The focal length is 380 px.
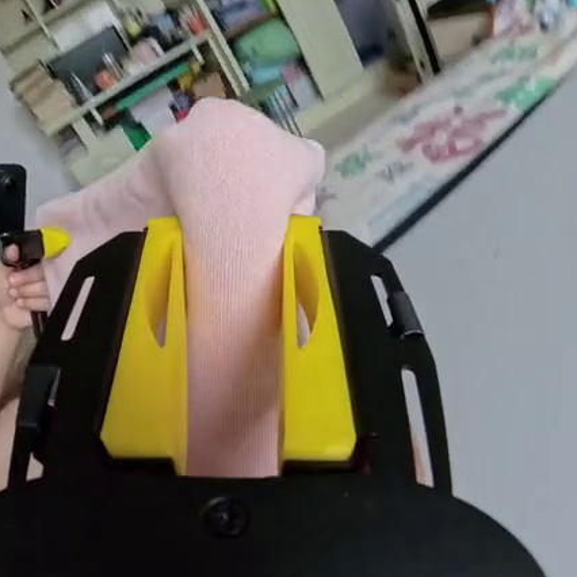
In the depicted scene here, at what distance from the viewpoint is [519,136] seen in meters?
0.659

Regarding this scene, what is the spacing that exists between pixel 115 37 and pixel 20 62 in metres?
0.851

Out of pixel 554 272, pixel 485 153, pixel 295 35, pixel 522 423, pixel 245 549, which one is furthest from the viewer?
pixel 295 35

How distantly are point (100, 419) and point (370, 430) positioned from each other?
4.9cm

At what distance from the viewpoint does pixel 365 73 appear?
2854mm

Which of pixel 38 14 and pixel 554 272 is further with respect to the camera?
pixel 38 14

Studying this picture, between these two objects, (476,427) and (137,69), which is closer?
(476,427)

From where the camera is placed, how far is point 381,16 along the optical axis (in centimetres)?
283.7

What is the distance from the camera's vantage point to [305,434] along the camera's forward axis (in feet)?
0.221

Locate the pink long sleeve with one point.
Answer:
[234,270]

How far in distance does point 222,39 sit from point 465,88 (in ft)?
6.454

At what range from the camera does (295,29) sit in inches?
94.60

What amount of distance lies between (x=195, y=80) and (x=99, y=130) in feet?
2.786

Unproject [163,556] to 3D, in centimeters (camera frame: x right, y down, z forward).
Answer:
(-1.5, 3.8, 4.5)

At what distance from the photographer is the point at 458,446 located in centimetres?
33.1

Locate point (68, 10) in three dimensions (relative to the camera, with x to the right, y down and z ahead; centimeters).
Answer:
(-162.1, -207.2, 203.5)

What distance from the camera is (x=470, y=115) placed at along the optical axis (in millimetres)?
840

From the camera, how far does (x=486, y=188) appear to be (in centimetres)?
57.7
